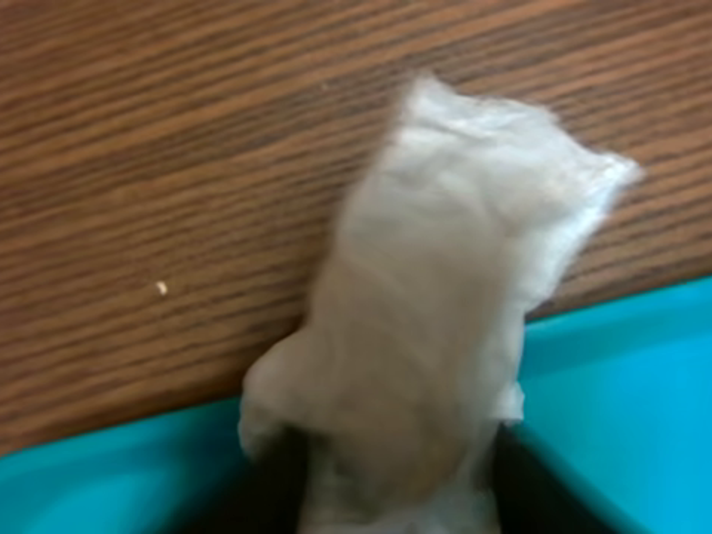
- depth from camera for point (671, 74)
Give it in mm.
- Approximately 113 millimetres.
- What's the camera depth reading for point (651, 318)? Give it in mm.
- 102 millimetres or so.
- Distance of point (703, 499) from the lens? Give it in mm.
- I'd estimate 105 millimetres.
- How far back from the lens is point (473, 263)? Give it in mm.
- Estimated at 97 millimetres.
